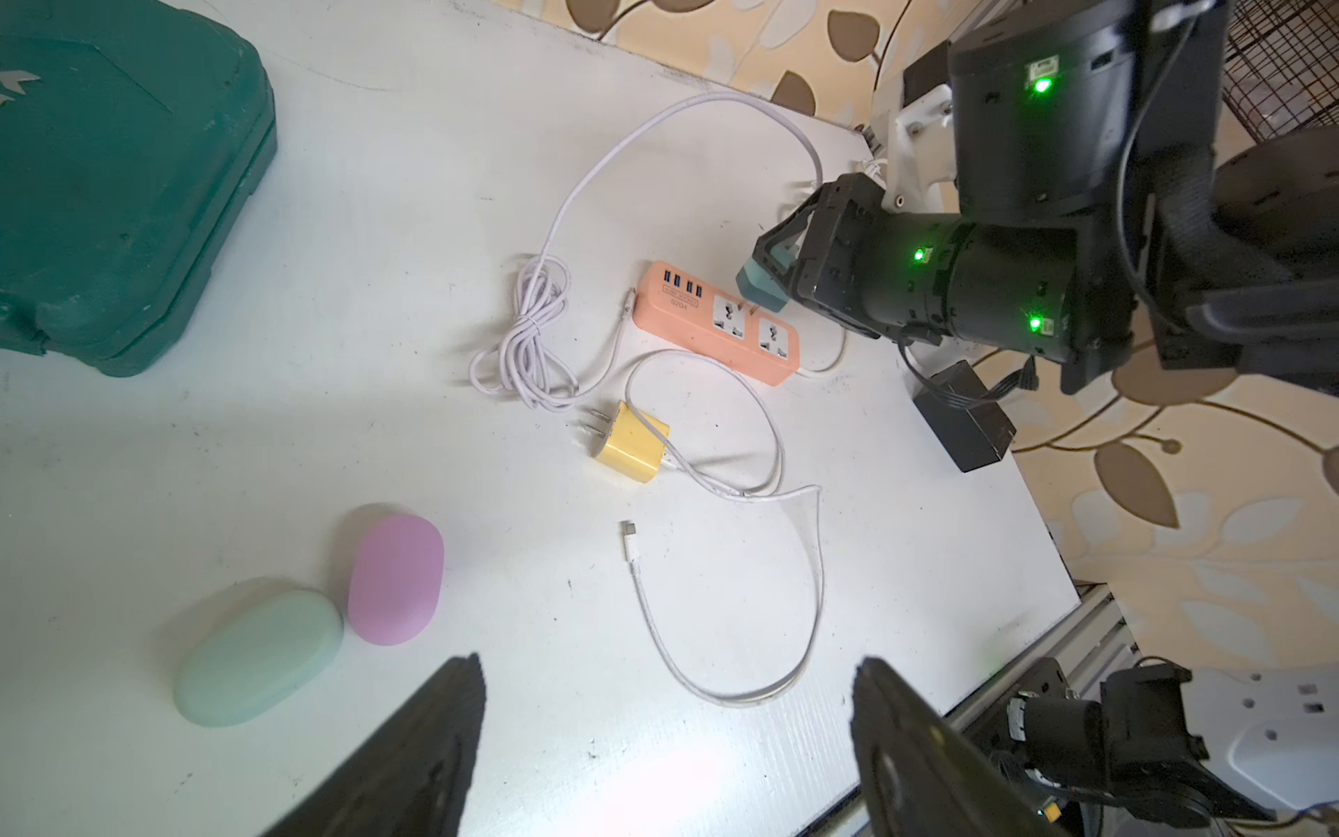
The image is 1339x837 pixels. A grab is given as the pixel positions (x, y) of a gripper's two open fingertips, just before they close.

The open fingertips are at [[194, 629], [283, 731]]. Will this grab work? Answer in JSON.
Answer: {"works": true}

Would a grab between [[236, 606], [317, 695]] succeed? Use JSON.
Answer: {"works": true}

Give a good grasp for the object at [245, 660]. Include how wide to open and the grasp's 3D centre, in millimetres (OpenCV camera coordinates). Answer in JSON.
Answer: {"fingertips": [[234, 598], [309, 712]], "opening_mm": 61, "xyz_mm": [-183, 103, 216]}

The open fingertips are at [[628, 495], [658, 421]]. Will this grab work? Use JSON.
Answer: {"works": true}

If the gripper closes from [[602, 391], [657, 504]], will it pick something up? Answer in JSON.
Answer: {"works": true}

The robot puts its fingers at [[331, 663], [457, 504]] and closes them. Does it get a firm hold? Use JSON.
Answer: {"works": false, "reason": "blocked"}

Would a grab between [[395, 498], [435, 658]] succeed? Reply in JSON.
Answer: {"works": true}

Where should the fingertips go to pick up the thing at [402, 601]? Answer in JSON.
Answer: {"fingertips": [[340, 572], [455, 579]]}

